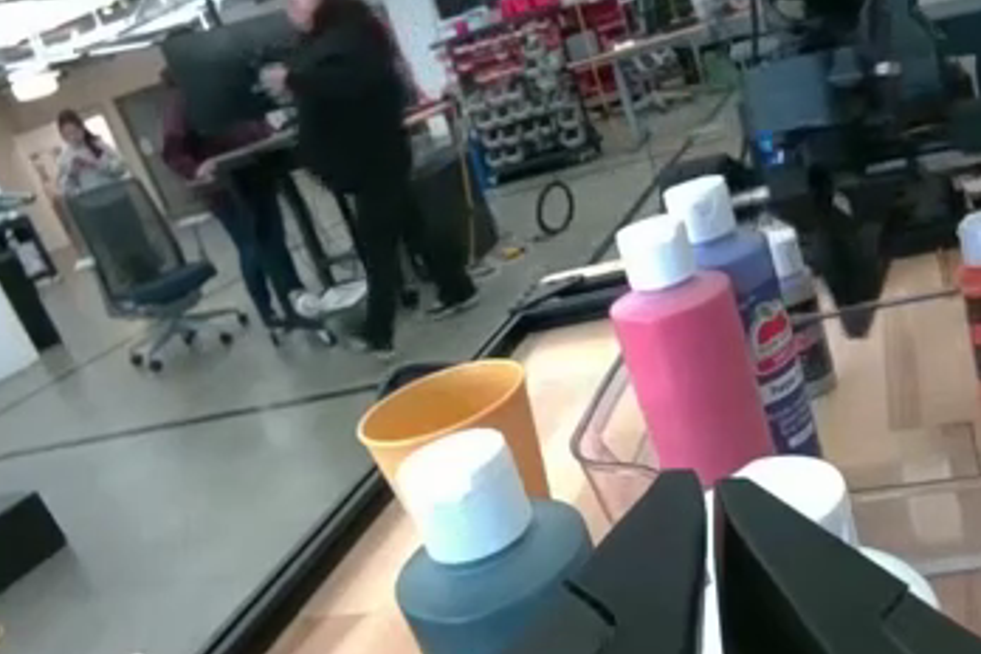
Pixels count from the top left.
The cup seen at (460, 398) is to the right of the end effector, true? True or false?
False.
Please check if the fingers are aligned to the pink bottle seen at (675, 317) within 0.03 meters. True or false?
False.
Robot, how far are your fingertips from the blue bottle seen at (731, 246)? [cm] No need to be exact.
Roughly 30 centimeters.
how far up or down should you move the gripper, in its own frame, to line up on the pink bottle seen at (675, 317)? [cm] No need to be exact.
It's 5 centimeters down.
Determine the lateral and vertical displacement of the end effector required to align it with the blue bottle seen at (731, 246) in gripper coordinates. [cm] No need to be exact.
You'd move 4 centimeters right and 4 centimeters down.
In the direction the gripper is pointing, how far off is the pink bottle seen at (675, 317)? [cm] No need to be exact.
Looks like 23 centimeters.
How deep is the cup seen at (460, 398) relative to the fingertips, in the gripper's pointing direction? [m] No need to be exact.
Looks like 0.32 meters.
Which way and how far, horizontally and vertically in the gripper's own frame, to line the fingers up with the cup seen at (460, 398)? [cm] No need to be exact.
The gripper should go 9 centimeters left and 12 centimeters down.
